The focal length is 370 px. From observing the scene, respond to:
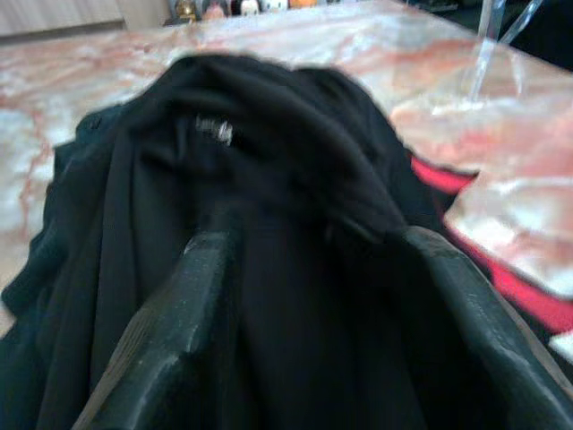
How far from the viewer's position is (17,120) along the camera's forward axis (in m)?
0.42

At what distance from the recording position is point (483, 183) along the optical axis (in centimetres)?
24.5

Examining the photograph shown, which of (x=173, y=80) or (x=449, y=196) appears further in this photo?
(x=449, y=196)

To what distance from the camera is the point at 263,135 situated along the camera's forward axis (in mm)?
152

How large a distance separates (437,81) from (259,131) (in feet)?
1.01

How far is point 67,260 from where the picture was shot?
159 mm

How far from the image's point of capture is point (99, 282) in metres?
0.13

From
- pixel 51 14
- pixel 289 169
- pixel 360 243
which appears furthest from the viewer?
pixel 51 14

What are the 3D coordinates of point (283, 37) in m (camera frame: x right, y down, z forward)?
(-0.010, -0.282, 0.584)

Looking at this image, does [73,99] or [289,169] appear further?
[73,99]

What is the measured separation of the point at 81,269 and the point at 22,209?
0.19m

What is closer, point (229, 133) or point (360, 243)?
point (360, 243)

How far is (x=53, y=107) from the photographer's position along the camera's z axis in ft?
1.43

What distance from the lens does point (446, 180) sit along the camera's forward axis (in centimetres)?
25.1

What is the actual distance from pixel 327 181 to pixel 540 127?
25.7 cm

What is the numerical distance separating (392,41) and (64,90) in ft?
1.48

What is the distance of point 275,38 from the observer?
58.4cm

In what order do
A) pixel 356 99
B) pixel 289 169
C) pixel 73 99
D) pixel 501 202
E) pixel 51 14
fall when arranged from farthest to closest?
pixel 51 14
pixel 73 99
pixel 501 202
pixel 356 99
pixel 289 169

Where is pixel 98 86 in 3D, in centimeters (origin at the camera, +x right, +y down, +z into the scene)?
(-25.3, -16.8, 48.2)

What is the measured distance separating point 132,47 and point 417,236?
26.92 inches

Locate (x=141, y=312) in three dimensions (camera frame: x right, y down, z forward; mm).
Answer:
(-25, 17, 61)

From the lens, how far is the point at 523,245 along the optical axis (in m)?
0.20

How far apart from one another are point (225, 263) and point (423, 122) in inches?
11.67
